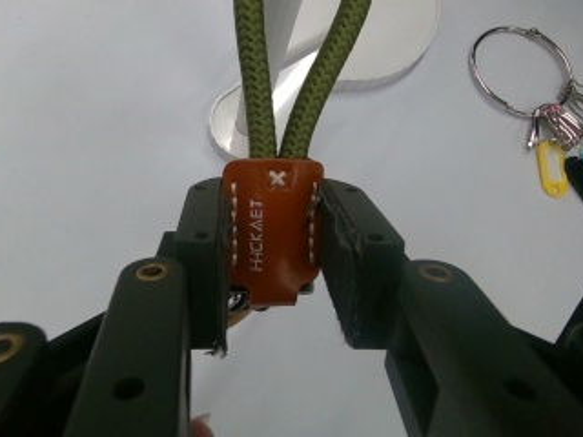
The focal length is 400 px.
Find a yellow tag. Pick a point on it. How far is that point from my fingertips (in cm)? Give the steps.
Where the fingertips would meet: at (265, 201), depth ≈ 10.8 cm
Yellow tag: at (554, 182), depth ≈ 31.2 cm
Ahead = object depth - fingertip depth = 31.2 - 10.8 = 20.4 cm
Right of the fingertips ≈ 23.9 cm
Down from the fingertips ≈ -2.4 cm
Distance = √(ahead² + right² + down²) = √(20.4² + 23.9² + (-2.4)²) = 31.5 cm
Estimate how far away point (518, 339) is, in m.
0.060
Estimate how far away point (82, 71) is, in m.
0.292
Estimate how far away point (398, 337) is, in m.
0.077
